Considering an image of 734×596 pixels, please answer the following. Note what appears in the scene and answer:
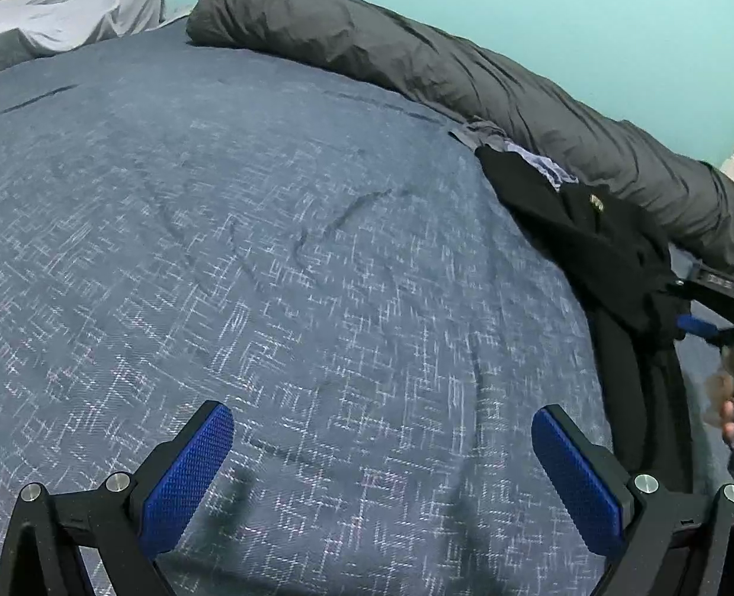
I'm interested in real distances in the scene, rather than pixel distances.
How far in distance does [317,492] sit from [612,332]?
1.034 feet

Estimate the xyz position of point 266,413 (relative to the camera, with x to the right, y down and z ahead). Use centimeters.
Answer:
(-5.1, 5.8, 17.2)

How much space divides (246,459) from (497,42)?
114.7cm

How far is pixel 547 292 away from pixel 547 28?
95.3cm

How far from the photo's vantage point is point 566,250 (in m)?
0.39

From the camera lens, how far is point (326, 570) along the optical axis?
128 millimetres

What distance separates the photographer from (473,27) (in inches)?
32.01

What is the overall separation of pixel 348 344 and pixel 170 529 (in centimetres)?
16.0

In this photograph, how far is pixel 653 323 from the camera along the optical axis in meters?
0.30

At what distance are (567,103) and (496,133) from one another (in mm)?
284

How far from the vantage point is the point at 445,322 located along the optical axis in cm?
25.9

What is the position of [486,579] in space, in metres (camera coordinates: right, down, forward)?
(0.059, 0.144, 0.138)

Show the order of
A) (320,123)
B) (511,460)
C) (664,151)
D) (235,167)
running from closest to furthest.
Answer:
1. (511,460)
2. (235,167)
3. (320,123)
4. (664,151)

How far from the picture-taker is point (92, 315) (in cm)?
16.6

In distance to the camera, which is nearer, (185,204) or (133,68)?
(185,204)

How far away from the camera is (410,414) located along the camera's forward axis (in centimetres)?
19.7

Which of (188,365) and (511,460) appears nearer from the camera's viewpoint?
(188,365)

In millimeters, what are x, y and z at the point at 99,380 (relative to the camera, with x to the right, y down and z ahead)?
(-137, 42, 146)

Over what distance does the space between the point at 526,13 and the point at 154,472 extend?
1215 mm

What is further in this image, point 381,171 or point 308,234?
point 381,171

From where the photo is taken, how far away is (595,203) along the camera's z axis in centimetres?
52.7

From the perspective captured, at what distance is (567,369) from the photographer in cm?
26.7

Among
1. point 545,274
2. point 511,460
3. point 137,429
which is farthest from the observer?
point 545,274
